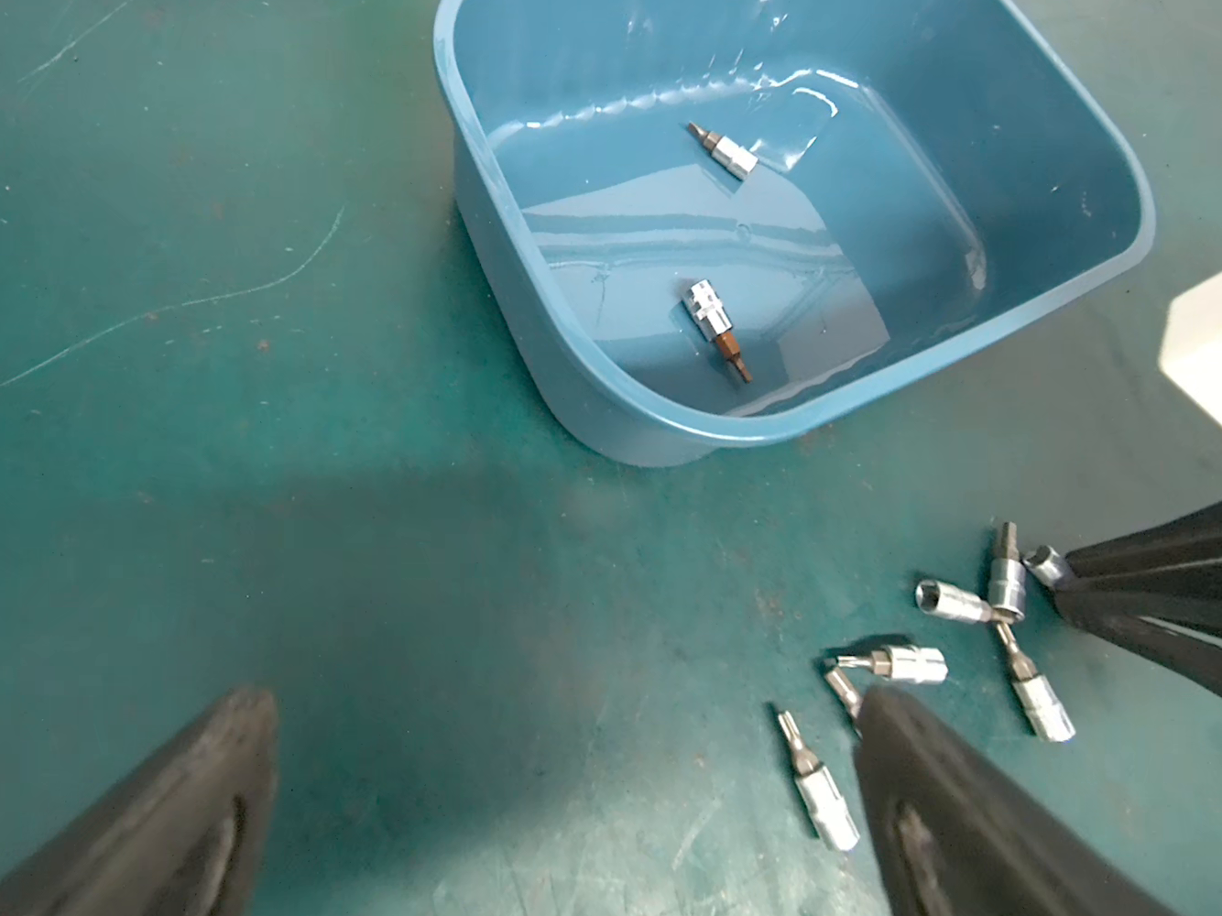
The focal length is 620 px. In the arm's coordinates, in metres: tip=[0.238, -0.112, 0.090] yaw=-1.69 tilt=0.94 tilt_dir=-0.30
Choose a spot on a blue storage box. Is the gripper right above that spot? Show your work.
Blue storage box: pixel (946, 198)
Where the gripper would land: (497, 715)
Gap right in the image ≈ 0.193 m
Gap up in the image ≈ 0.195 m
Image right, in the arm's axes = (cos(yaw), sin(yaw)) = (cos(-1.69), sin(-1.69)) = (-0.119, -0.993)
Image up, in the arm's axes = (-sin(yaw), cos(yaw)) = (0.993, -0.119)
Move = gap right * image right + gap up * image up = 0.193 * (-0.119, -0.993) + 0.195 * (0.993, -0.119) = (0.171, -0.215) m
Target = tip + move = (0.238, -0.112) + (0.171, -0.215) = (0.409, -0.327) m
Length of the move = sqrt(0.171^2 + (-0.215)^2) = 0.275 m
Lined up (within 0.02 m)? 0.275 >= 0.02, so no
